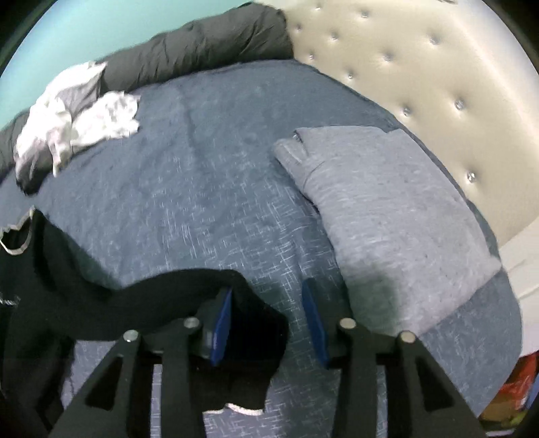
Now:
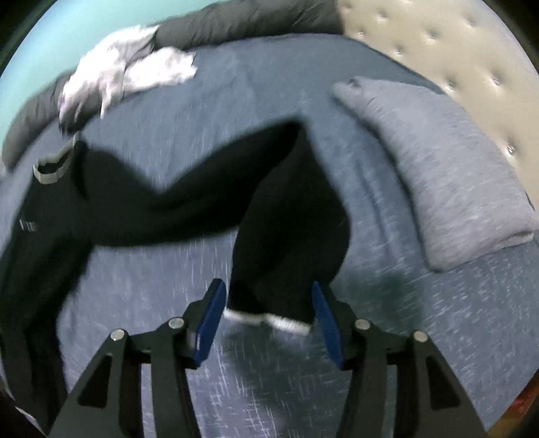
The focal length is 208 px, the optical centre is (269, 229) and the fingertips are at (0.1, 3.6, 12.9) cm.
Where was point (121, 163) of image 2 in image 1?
[76, 249]
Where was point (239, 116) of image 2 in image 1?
[179, 195]
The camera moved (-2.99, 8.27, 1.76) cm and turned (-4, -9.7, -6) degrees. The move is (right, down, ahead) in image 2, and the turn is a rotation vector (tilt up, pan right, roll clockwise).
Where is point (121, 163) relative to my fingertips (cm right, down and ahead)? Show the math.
Match in image 1: (76, 249)
Lens distortion: too large to triangulate
Depth by eye ~ 21.3 cm
Right of the camera ~ -19.8 cm
Down from the camera ~ -8.8 cm
From the fingertips = (right, down, depth) - fingertips = (-19.8, -8.8, 21.3) - (0.1, 3.6, 12.9) = (-19.9, -12.4, 8.4) cm
Would the fingertips close on that exact spot? no
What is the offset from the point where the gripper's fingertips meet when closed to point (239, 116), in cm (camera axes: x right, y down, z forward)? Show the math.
Match in image 1: (179, 195)
Lens distortion: too large to triangulate
Depth by eye ~ 26.0 cm
Right of the camera ~ -4.3 cm
Down from the camera ~ -16.0 cm
From the fingertips = (right, down, depth) - fingertips = (-4.3, -16.0, 26.0) - (0.1, 3.6, 12.9) = (-4.4, -19.6, 13.1) cm
Would the fingertips close on that exact spot? no
